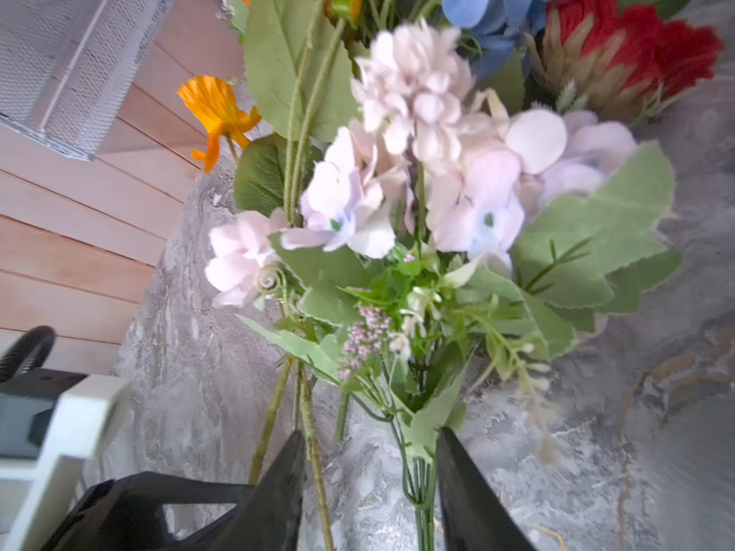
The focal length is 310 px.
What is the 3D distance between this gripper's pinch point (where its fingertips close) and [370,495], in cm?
13.6

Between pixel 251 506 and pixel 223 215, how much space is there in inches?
16.35

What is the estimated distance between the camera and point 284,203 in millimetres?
202

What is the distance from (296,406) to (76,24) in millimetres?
532

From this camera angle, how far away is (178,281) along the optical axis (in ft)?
1.43

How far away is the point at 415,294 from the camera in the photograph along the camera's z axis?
10.8cm

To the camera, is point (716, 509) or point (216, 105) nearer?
point (716, 509)

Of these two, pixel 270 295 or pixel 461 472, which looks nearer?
pixel 461 472

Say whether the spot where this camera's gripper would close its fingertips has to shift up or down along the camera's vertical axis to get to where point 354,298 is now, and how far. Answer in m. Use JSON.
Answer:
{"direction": "up", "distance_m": 0.041}

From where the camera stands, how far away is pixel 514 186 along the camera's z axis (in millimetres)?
97

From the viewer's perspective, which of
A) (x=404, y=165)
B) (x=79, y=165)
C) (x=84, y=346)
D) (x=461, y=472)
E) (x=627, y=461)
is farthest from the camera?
(x=84, y=346)

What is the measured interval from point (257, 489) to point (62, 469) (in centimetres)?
15.7

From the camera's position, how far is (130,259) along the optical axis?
52.5 centimetres

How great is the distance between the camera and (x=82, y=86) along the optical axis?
1.138 feet

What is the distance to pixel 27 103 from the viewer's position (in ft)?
1.23

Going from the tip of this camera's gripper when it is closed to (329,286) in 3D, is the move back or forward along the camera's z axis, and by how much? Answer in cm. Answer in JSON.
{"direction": "forward", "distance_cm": 2.1}

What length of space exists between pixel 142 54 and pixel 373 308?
1.599 feet

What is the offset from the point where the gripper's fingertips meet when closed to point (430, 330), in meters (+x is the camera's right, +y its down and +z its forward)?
(0.023, -0.031, 0.014)

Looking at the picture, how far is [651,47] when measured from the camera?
130 mm

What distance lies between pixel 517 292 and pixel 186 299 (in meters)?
0.42

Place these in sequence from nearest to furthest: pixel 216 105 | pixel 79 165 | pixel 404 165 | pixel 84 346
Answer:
pixel 404 165
pixel 216 105
pixel 79 165
pixel 84 346

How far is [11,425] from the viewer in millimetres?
139

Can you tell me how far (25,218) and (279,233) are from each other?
1.774ft

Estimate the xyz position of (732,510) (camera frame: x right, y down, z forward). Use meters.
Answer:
(0.144, 0.086, 0.123)

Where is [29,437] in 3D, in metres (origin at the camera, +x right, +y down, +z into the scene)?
(-0.155, 0.070, 0.142)

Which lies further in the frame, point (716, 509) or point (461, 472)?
point (716, 509)

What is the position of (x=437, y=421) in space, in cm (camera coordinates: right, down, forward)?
(3.0, 5.9, 13.4)
